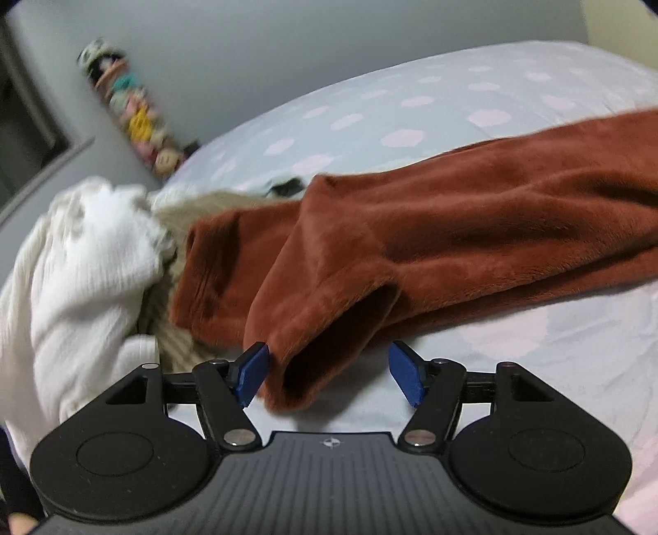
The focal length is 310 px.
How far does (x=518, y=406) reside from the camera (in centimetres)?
6.2

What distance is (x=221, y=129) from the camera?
1.687 m

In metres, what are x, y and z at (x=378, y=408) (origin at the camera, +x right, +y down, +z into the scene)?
(0.031, 0.090, 0.176)

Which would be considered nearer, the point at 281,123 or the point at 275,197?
the point at 275,197

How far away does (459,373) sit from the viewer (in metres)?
0.088

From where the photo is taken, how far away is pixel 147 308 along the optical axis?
271 millimetres

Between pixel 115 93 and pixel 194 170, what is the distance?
4.908 feet

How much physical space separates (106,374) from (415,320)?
28.2 cm

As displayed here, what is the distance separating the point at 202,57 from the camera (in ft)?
4.466

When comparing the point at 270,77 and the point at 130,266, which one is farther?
the point at 270,77

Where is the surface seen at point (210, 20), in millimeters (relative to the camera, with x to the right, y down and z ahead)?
(-683, -1399, 1195)

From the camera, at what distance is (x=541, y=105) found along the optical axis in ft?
1.228

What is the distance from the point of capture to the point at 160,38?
1255 mm

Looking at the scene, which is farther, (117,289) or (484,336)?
(117,289)

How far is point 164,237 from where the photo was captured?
297mm

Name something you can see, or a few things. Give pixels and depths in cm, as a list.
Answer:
- bed sheet (452,103): 47.6 cm
- beige knit (173,222): 32.5 cm

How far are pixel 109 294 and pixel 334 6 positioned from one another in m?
1.637

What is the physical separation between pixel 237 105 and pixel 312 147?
1381 millimetres
